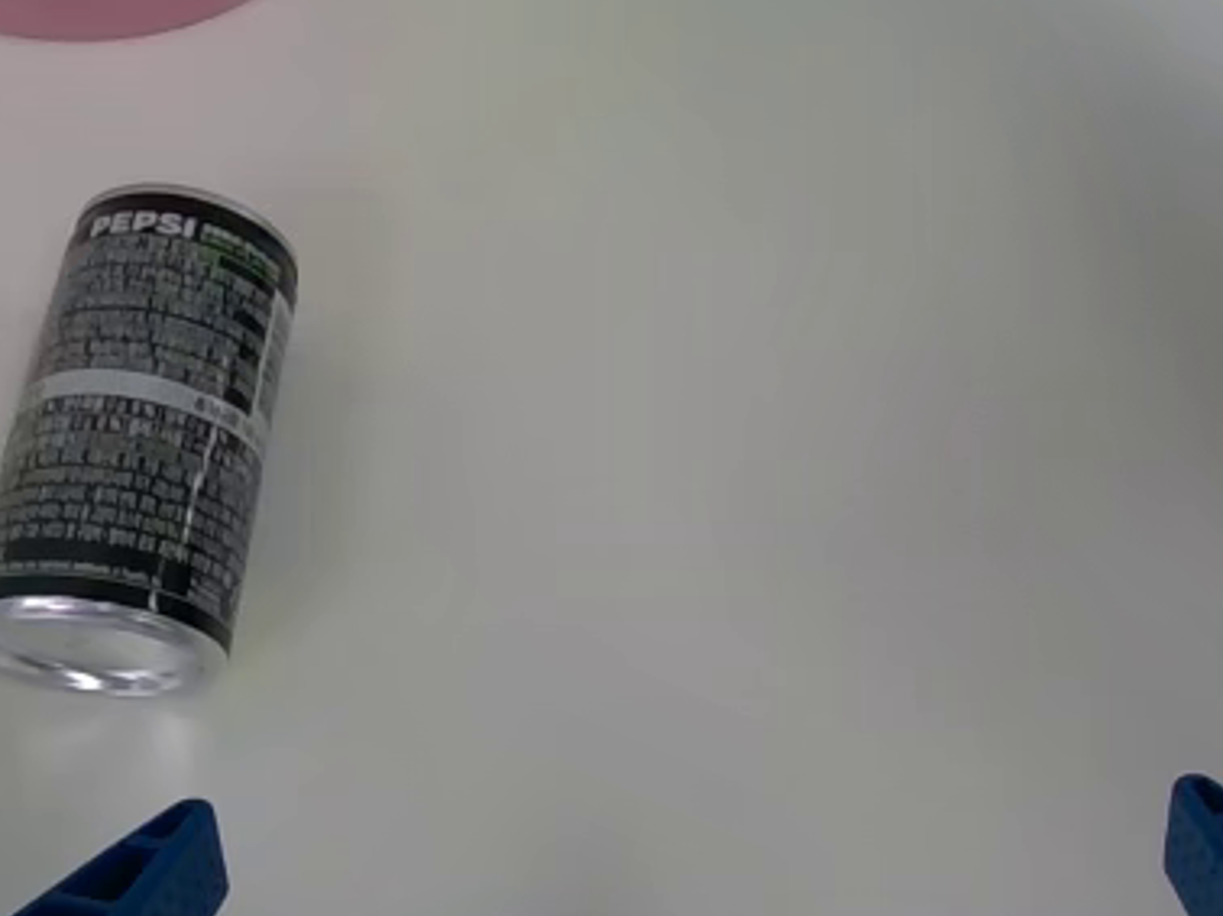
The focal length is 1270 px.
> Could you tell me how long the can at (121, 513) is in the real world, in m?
0.113
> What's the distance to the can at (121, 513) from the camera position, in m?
0.252
